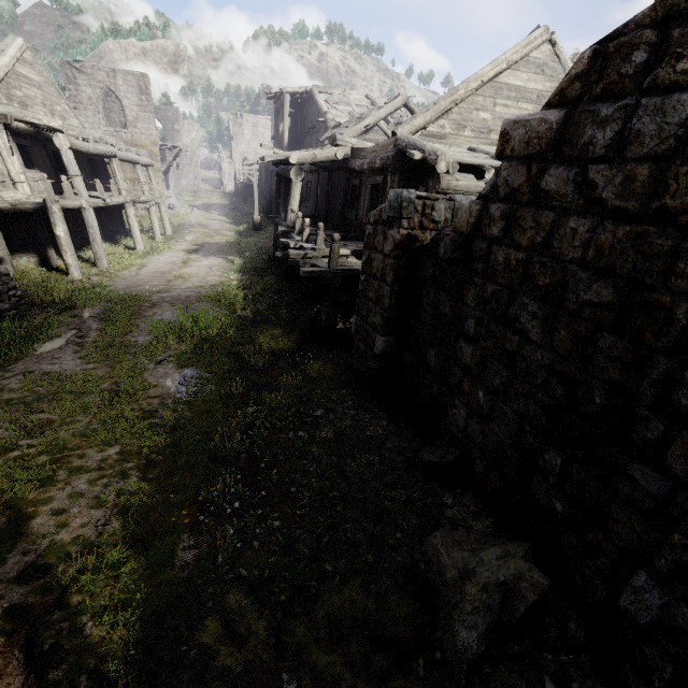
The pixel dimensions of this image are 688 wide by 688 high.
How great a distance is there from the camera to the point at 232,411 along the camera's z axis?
589cm

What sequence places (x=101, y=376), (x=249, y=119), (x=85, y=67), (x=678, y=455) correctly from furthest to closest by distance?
(x=249, y=119)
(x=85, y=67)
(x=101, y=376)
(x=678, y=455)

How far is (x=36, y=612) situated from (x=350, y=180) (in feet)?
45.5

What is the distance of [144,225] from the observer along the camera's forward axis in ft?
95.5

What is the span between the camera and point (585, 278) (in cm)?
298

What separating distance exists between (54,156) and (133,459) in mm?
19469

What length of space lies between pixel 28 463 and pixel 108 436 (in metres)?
0.85

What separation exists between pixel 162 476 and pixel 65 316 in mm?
7104

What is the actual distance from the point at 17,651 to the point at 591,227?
567 cm

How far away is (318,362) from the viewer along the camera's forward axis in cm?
754

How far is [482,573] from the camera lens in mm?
3322

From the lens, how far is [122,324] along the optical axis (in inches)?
339

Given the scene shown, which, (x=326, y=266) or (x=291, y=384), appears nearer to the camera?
(x=291, y=384)

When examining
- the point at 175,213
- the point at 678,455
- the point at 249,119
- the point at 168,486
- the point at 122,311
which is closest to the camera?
the point at 678,455

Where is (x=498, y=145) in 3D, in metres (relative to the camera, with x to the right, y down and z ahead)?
(1.66, -2.13, 3.70)

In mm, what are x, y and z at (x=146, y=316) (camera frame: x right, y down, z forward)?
(-5340, -742, 9312)

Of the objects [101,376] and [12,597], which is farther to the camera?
[101,376]

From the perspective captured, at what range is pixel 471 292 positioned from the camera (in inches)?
169

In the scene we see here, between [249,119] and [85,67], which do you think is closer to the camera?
[85,67]

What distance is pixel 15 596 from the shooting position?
9.77ft

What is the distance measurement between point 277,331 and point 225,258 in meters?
10.8

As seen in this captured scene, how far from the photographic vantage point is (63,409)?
5.35 metres

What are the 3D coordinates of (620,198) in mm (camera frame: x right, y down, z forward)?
(2150, -1131, 2672)
